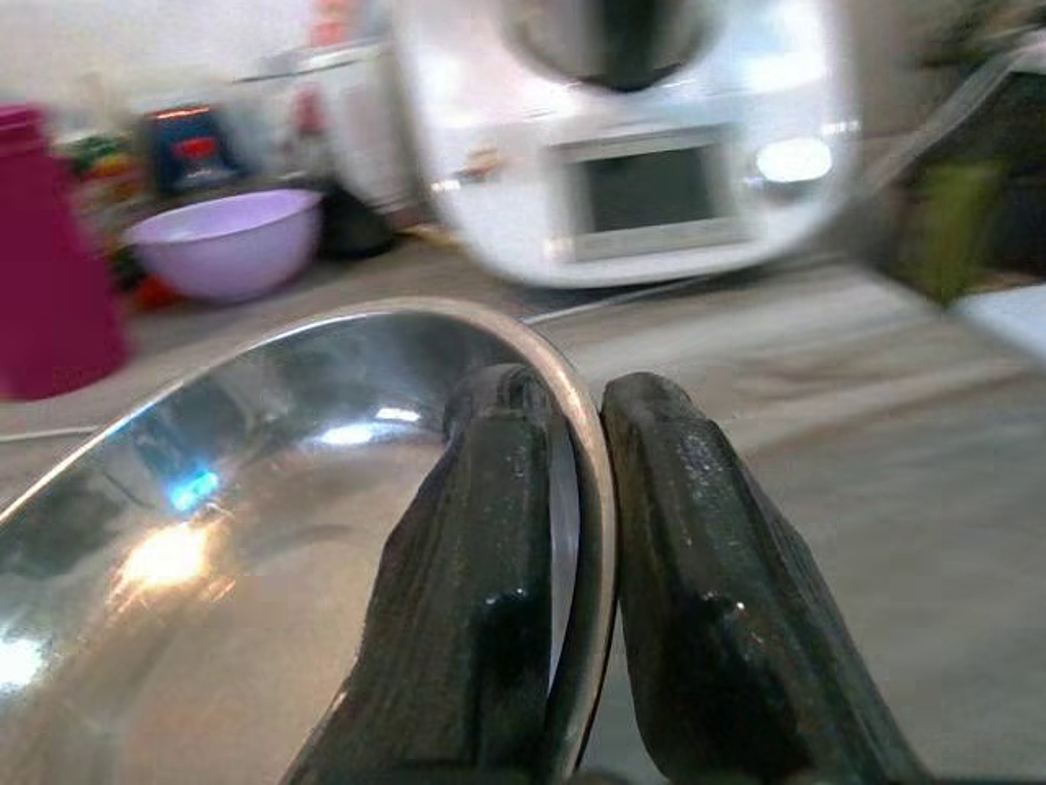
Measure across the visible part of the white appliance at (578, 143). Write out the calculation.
Physical size ~ 27.8 cm
Opposite edges: (417, 143), (855, 143)
Size in pixels = 855 - 417 = 438 px
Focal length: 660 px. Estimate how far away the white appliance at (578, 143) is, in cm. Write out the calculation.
Depth = focal length * physical size / size in pixels = 660 * 27.8 / 438 = 41.9 cm
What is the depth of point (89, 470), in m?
0.174
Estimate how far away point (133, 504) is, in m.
0.178
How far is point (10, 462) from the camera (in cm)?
35.1
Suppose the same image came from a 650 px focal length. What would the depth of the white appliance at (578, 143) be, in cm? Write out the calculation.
Depth = focal length * physical size / size in pixels = 650 * 27.8 / 438 = 41.3 cm
